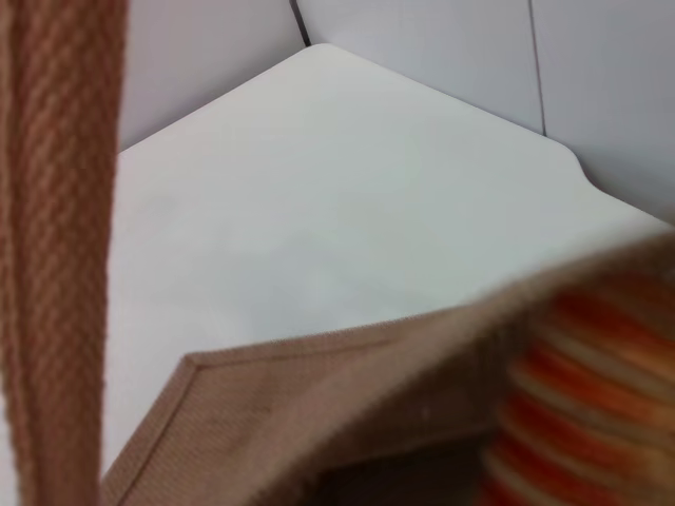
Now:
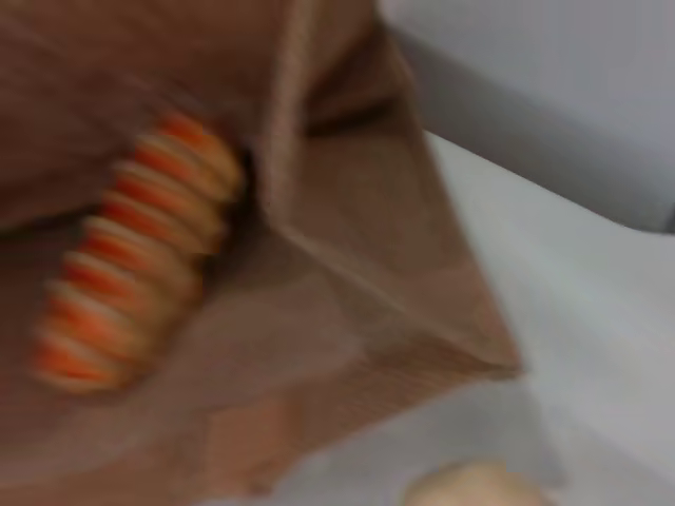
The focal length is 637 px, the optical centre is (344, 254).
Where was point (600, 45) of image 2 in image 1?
out of view
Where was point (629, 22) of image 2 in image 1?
out of view
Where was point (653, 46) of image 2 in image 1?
out of view
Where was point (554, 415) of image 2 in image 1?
out of view
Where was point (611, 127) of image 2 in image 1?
out of view
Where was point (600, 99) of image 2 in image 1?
out of view
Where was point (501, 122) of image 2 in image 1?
out of view
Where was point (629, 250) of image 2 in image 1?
out of view
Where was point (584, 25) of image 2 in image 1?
out of view
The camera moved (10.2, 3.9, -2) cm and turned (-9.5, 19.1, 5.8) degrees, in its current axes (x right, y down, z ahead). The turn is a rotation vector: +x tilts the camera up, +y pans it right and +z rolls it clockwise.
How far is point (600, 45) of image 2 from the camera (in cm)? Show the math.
Same point in image 1: out of view, so can't triangulate
Depth ≈ 29.3 cm
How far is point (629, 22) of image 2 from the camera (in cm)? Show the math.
Same point in image 1: out of view, so can't triangulate
Depth ≈ 27.5 cm
